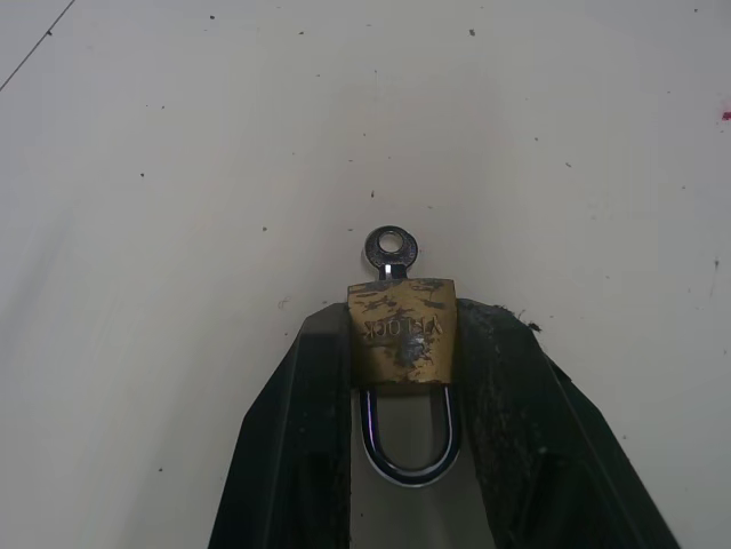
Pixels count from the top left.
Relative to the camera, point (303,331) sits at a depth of 80 mm.
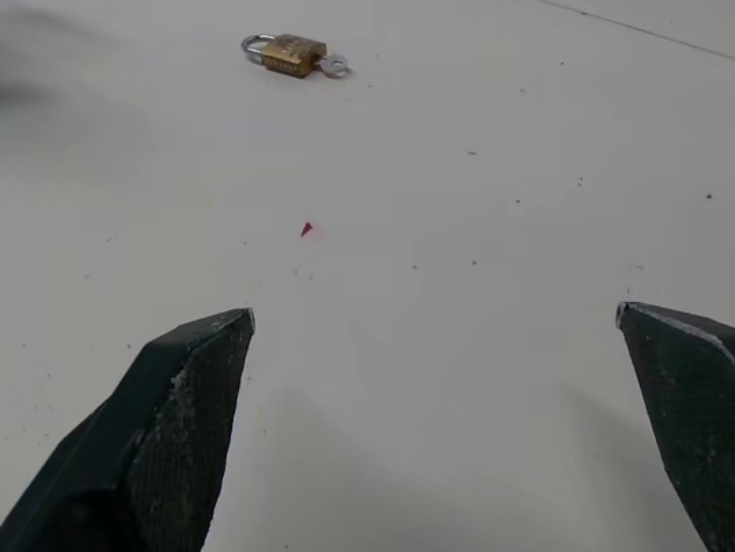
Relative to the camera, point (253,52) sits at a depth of 246 mm.
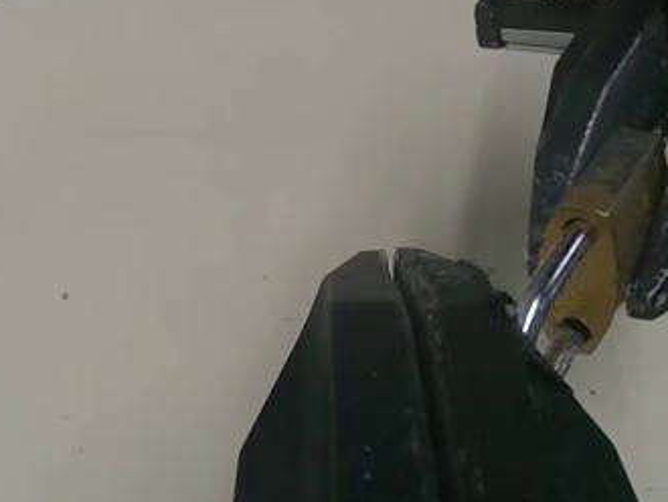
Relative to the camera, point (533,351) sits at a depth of 74 mm.
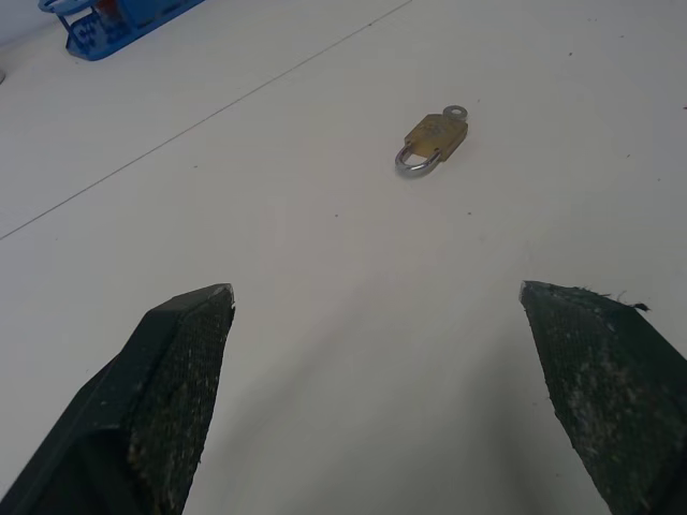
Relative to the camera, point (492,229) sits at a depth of 164 mm.
